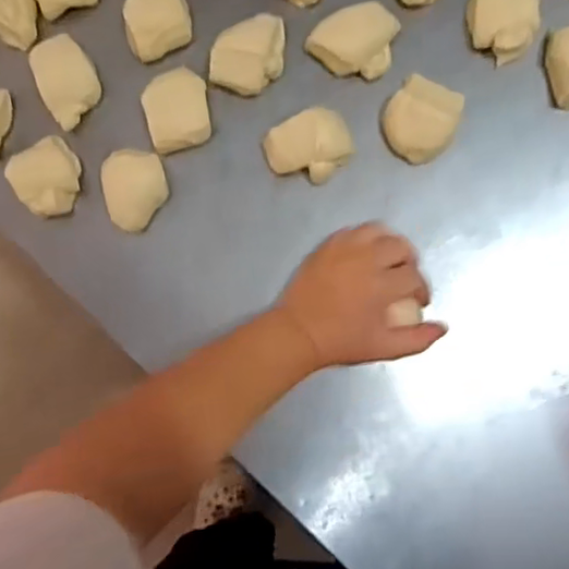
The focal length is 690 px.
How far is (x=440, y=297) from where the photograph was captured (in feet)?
1.939

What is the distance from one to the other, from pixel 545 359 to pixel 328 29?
13.12 inches

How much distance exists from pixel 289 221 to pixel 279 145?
0.217 ft

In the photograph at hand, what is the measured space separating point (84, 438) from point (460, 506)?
355 millimetres

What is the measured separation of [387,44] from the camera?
58.3 centimetres

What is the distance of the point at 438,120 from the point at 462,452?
280 millimetres

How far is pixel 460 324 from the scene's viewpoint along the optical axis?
0.594 meters

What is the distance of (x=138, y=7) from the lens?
58.6 centimetres

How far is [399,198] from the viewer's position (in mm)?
588

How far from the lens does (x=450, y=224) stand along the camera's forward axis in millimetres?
589

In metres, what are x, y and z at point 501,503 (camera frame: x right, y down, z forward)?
(0.184, 0.186, 0.590)

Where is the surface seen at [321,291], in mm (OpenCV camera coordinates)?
(28, 6, 539)

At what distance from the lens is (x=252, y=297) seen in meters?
0.598

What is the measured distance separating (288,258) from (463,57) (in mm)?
229

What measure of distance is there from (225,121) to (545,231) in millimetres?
290

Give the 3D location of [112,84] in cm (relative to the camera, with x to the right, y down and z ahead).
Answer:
(-15.7, -18.3, 62.8)

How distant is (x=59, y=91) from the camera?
0.591 metres

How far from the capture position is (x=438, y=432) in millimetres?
589
